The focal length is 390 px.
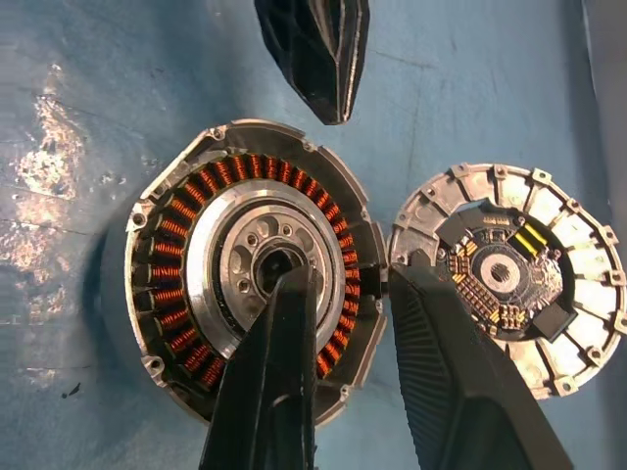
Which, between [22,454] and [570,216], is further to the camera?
[570,216]

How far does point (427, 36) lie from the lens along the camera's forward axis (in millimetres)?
256

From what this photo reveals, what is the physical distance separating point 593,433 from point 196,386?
1.170 feet

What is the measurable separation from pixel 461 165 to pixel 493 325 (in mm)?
63

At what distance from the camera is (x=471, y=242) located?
15.0cm

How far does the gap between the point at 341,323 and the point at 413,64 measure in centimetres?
18.3

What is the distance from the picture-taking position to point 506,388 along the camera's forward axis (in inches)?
2.36

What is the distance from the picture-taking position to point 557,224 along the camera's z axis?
0.148 metres

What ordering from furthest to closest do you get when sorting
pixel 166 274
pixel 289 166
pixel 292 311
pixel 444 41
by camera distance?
pixel 444 41 > pixel 289 166 > pixel 166 274 > pixel 292 311

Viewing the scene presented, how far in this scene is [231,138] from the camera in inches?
4.57

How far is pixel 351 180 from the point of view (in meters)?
0.137

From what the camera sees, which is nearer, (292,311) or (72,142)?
(292,311)

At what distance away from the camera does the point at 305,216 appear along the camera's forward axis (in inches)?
5.11

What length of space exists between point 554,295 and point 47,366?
168 mm

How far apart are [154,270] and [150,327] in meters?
0.014

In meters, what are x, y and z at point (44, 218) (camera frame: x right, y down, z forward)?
(-0.075, -0.005, 0.108)

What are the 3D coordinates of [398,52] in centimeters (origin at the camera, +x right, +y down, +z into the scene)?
(5.4, -11.1, 23.2)

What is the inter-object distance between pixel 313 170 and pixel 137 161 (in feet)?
0.193

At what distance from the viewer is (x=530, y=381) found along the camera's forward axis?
5.24 inches

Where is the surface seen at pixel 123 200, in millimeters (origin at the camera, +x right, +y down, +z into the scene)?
(-59, -11, 123)

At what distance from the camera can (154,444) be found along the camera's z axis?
0.116 metres

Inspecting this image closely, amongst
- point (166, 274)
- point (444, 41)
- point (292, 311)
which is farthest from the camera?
point (444, 41)

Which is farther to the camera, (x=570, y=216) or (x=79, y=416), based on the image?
(x=570, y=216)
